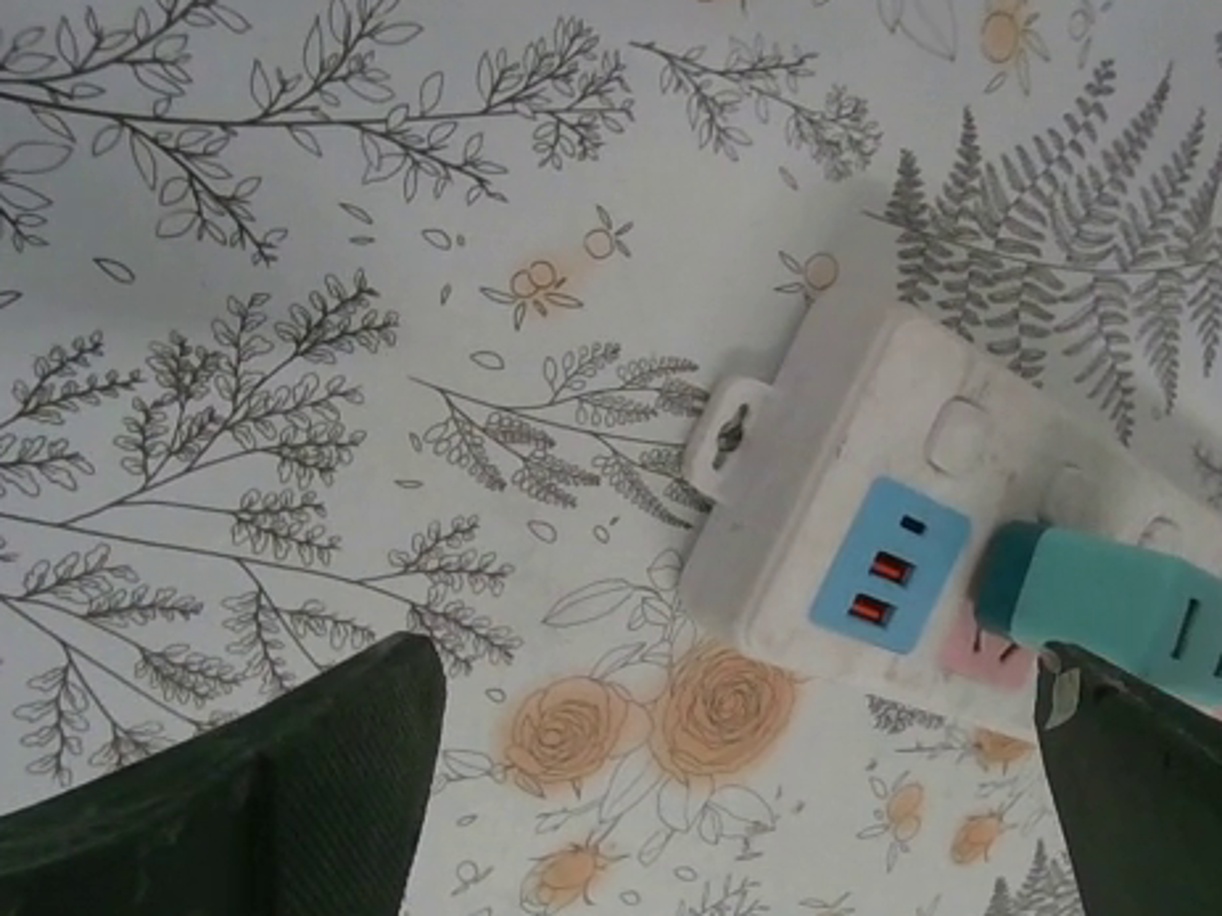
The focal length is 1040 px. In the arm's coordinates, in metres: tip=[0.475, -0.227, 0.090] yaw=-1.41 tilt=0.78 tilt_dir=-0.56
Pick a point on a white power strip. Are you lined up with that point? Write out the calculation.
White power strip: at (880, 394)
Going straight down, the gripper lands at: (537, 524)
Error right in the picture ≈ 0.060 m
Error up in the picture ≈ 0.026 m
Picture right, in the arm's axes = (cos(yaw), sin(yaw)) = (cos(-1.41), sin(-1.41)) = (0.160, -0.987)
Picture up, in the arm's axes = (-sin(yaw), cos(yaw)) = (0.987, 0.160)
Move = error right * picture right + error up * picture up = 0.060 * (0.160, -0.987) + 0.026 * (0.987, 0.160) = (0.035, -0.055) m
New position = tip + move = (0.475, -0.227) + (0.035, -0.055) = (0.510, -0.282) m
Distance to move = sqrt(0.035^2 + (-0.055)^2) = 0.065 m
Lined up (within 0.02 m)? 0.065 >= 0.02, so no
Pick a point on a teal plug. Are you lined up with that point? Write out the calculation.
Teal plug: at (1138, 605)
Going straight down, the gripper lands at: (537, 524)
Error right in the picture ≈ 0.093 m
Error up in the picture ≈ -0.012 m
Picture right, in the arm's axes = (cos(yaw), sin(yaw)) = (cos(-1.41), sin(-1.41)) = (0.160, -0.987)
Picture up, in the arm's axes = (-sin(yaw), cos(yaw)) = (0.987, 0.160)
Move = error right * picture right + error up * picture up = 0.093 * (0.160, -0.987) + (-0.012) * (0.987, 0.160) = (0.003, -0.094) m
New position = tip + move = (0.475, -0.227) + (0.003, -0.094) = (0.478, -0.321) m
Distance to move = sqrt(0.003^2 + (-0.094)^2) = 0.094 m
Lined up (within 0.02 m)? 0.094 >= 0.02, so no
